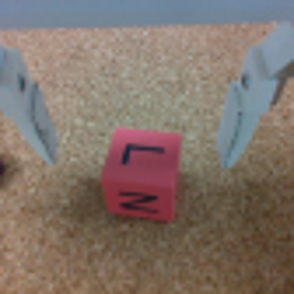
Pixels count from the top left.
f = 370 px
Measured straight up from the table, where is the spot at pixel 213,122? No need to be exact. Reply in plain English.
Measured up from the table, the spot at pixel 213,122 is at 0 centimeters.
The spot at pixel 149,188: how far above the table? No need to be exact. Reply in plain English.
Relative to the table, the height of the spot at pixel 149,188 is 3 centimeters.
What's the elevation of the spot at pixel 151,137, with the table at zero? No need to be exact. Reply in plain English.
Relative to the table, the height of the spot at pixel 151,137 is 3 centimeters.
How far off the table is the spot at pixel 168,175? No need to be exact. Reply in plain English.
The spot at pixel 168,175 is 3 centimeters above the table.
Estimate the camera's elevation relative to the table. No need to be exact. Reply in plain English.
The lens's height over the table is 18 centimeters.
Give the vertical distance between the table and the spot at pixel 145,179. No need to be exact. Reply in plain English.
Measured up from the table, the spot at pixel 145,179 is at 3 centimeters.
